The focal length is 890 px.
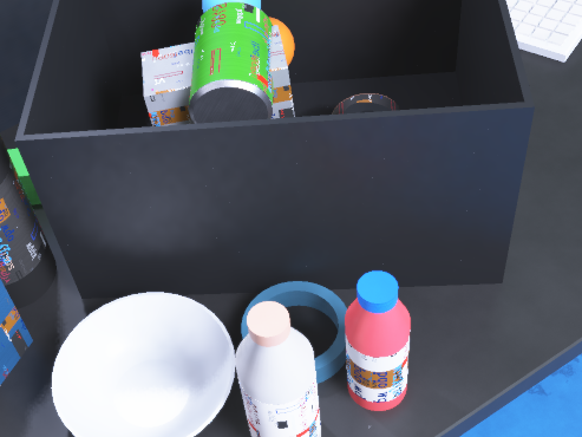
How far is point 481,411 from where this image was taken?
2.519ft

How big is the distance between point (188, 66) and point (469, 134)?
0.265m

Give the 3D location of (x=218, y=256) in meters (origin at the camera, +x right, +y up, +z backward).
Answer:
(-0.066, -0.035, -0.811)

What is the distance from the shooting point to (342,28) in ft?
3.218

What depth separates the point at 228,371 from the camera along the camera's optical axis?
0.757m

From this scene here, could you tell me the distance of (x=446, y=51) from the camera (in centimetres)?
100.8

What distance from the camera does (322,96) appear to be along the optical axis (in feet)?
3.349

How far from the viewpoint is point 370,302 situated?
66.4 cm

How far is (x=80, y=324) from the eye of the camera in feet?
2.584

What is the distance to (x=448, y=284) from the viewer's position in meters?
0.843

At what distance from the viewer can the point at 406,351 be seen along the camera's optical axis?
71.8 centimetres

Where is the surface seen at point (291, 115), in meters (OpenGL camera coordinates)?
(0.000, 0.096, -0.832)

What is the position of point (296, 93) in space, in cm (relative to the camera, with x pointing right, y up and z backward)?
(0.7, 14.3, -102.7)
